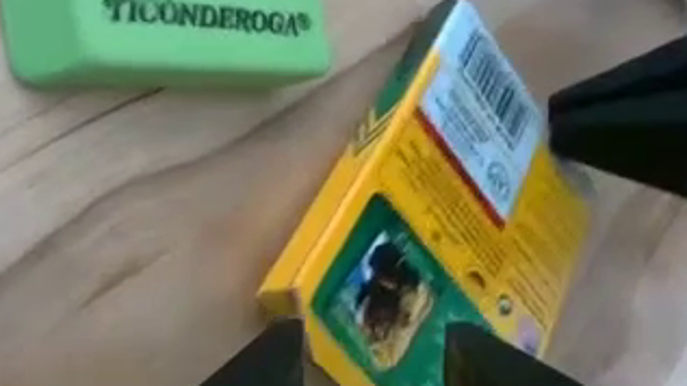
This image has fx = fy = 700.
| the surface at (x=341, y=105) camera distance (cm) | 15.7 |
| range to the box at (x=425, y=230) (cm) | 15.0 |
| the surface at (x=521, y=306) depth estimate (cm) | 16.8 |
| distance the surface at (x=588, y=118) to the box at (x=425, y=230) (cm) | 6.2 |
| greater camera distance (the surface at (x=588, y=118), the surface at (x=399, y=155)) | surface at (x=588, y=118) |
| depth of the surface at (x=555, y=70) (cm) | 22.4 |
| lens-to-surface at (x=174, y=89) distance (cm) | 12.8 |
| line length the surface at (x=174, y=89) to the surface at (x=521, y=306) (cm) | 9.5 |
